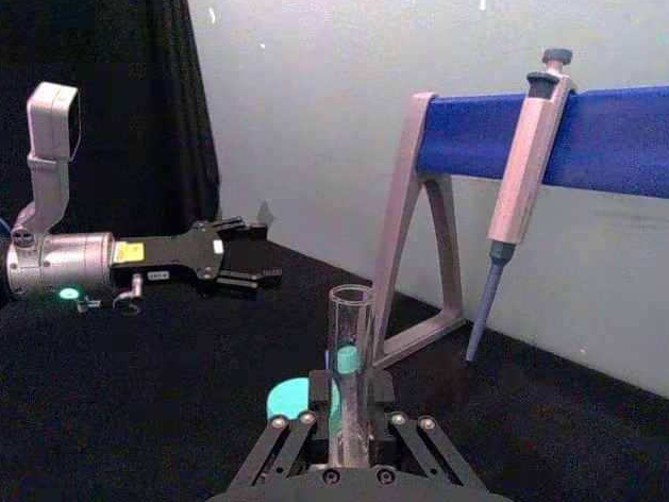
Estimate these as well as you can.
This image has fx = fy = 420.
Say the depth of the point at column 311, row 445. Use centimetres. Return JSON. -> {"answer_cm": 13.2}
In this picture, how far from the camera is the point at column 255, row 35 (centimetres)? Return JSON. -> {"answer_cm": 75.4}
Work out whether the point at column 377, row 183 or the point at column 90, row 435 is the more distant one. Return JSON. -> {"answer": "point at column 377, row 183"}
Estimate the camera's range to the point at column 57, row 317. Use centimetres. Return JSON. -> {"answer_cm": 57.1}
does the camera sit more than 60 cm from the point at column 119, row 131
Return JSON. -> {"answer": true}
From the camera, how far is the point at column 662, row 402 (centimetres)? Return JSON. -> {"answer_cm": 37.9}
